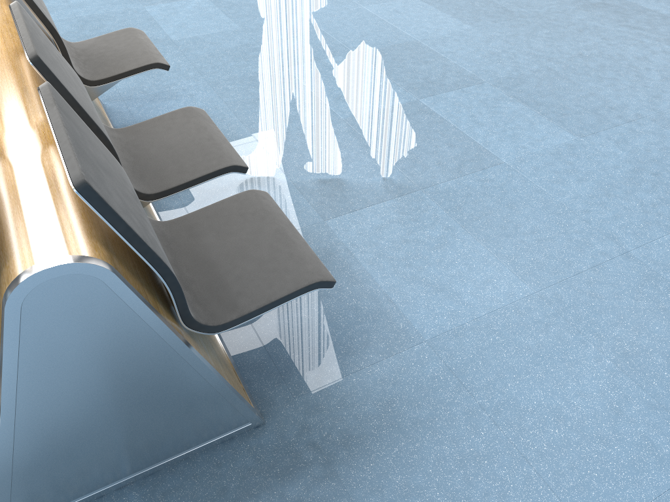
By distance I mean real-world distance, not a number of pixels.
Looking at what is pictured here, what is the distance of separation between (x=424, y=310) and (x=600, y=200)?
109 centimetres

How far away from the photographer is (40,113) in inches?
60.6

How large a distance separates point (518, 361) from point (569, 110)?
1.87 m

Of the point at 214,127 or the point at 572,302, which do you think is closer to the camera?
the point at 572,302

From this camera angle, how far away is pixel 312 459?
5.36ft

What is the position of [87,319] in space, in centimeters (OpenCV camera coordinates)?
(-51, 14, 118)

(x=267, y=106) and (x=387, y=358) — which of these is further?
(x=267, y=106)

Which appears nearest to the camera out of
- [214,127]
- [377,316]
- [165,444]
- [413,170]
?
[165,444]

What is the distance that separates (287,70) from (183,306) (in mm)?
1301

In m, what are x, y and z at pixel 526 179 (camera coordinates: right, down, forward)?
(0.89, -0.33, 2.70)

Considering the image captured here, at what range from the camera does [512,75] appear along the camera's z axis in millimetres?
3546

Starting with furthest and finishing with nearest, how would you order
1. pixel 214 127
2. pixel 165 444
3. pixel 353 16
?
pixel 353 16
pixel 214 127
pixel 165 444

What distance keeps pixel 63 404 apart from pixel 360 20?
364 cm

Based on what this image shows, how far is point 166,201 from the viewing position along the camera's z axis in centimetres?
254

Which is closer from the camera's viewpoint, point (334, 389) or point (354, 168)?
point (334, 389)

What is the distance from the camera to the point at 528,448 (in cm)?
167

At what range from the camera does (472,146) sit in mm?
2917

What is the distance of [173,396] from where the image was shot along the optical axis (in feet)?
4.78

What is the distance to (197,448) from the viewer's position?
1.63 meters

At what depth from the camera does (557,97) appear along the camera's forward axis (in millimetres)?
3329

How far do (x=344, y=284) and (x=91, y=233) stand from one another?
3.67 ft

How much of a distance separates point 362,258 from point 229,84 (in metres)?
1.68

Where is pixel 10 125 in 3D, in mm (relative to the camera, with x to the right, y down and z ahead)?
(-812, -315, 1453)
